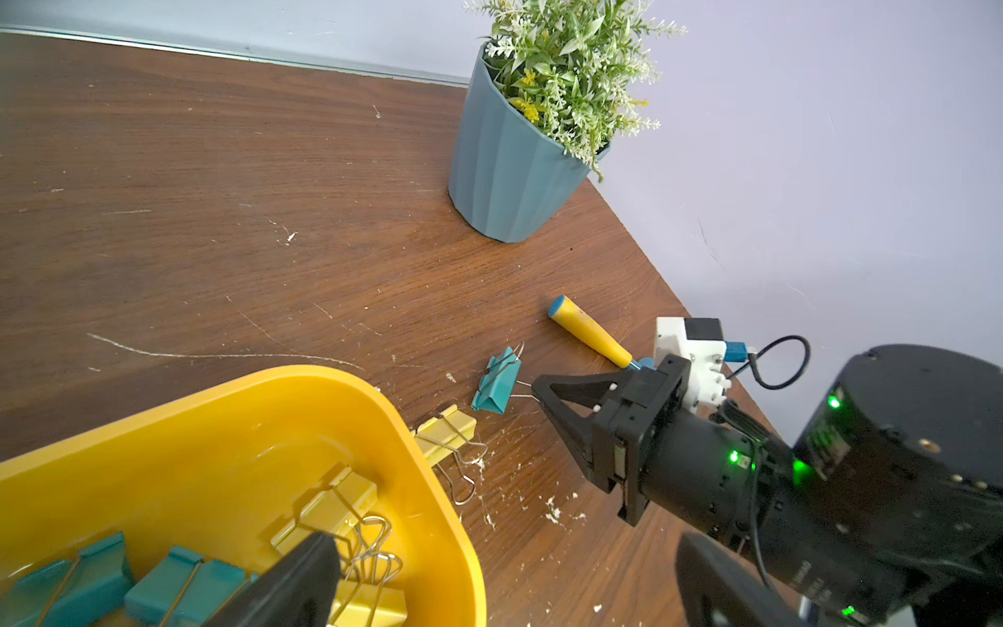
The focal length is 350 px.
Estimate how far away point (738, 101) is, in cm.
44.4
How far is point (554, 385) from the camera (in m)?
0.271
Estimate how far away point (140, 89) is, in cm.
27.1
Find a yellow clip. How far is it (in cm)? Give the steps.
Position in the image: (445, 431)
Edge pixels: (434, 417), (457, 449)
Apparent size = √((457 − 434)² + (449 − 417)²) = 39 px
Real size ≈ 2.7 cm
Depth = focal length × real size / apparent size = 350 × 2.7 / 39 = 24.2 cm
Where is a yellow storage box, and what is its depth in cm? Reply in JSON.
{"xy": [271, 390], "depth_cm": 16.8}
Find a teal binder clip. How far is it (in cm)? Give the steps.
Position in the image: (496, 380)
Edge pixels: (486, 410), (511, 347)
Apparent size = √((511 − 486)² + (410 − 347)²) = 68 px
Real size ≈ 6.0 cm
Depth = focal length × real size / apparent size = 350 × 6.0 / 68 = 30.9 cm
